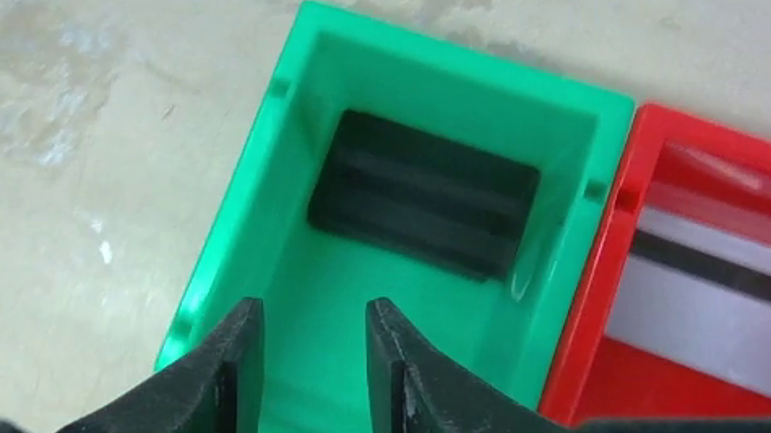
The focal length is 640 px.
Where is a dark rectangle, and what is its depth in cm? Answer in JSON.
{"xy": [408, 190], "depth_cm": 28.7}
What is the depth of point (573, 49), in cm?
29.4
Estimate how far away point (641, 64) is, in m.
0.291
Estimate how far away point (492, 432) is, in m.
0.073
